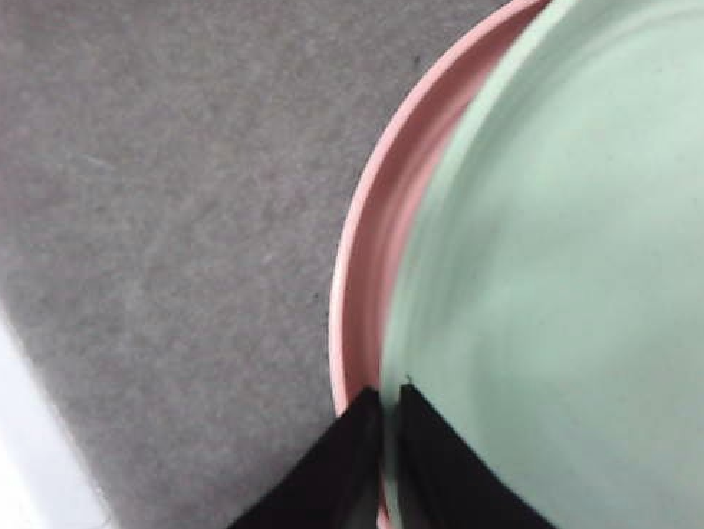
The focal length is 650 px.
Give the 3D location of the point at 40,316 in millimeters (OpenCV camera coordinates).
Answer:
(-87, 15, 188)

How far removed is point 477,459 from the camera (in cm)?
9.2

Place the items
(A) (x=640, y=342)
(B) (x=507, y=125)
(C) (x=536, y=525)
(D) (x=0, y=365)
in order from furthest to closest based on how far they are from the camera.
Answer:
(D) (x=0, y=365), (A) (x=640, y=342), (B) (x=507, y=125), (C) (x=536, y=525)

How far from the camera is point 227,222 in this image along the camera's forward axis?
0.194 metres

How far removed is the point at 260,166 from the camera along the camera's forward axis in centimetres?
19.5

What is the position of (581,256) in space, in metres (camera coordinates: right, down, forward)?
(0.051, -0.002, 0.143)

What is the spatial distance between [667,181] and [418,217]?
0.070m

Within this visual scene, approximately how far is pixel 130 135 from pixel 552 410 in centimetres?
13.8

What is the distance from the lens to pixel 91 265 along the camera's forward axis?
190mm

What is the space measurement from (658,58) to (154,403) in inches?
6.21

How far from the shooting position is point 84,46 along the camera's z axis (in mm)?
190

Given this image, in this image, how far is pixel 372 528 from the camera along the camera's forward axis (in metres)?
0.108

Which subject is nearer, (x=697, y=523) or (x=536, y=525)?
(x=536, y=525)

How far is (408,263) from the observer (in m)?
0.114

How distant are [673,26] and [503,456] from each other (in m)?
0.098

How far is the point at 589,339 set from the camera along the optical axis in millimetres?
147

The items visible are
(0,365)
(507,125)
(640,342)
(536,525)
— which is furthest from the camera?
(0,365)

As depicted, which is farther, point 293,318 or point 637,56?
point 293,318

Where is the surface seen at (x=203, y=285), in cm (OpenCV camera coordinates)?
(-4.3, 0.6, 19.3)

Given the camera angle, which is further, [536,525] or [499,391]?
[499,391]

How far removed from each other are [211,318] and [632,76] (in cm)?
12.9

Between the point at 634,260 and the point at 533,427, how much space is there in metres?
0.045

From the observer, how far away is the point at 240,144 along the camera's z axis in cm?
19.5
